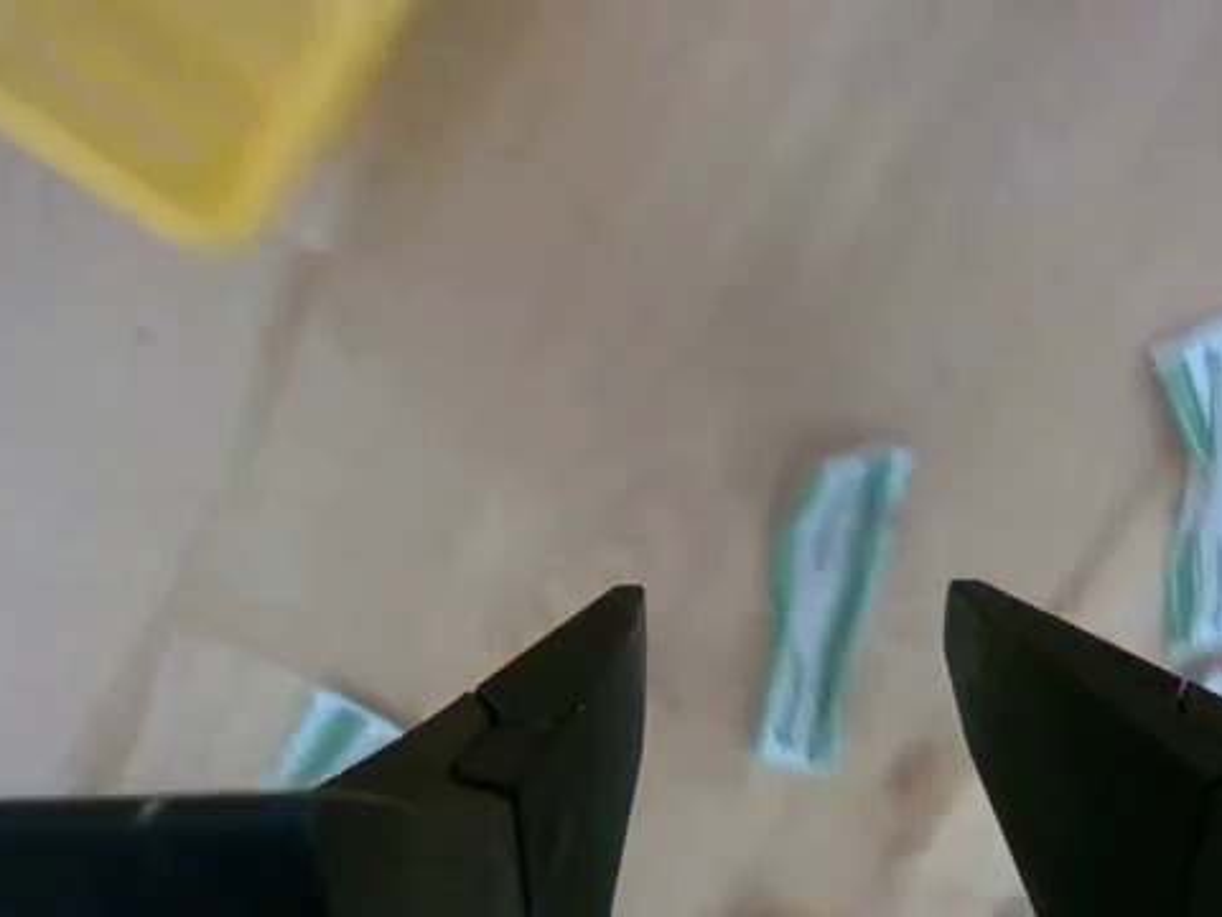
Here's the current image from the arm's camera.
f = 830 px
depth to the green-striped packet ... 0.20 metres.
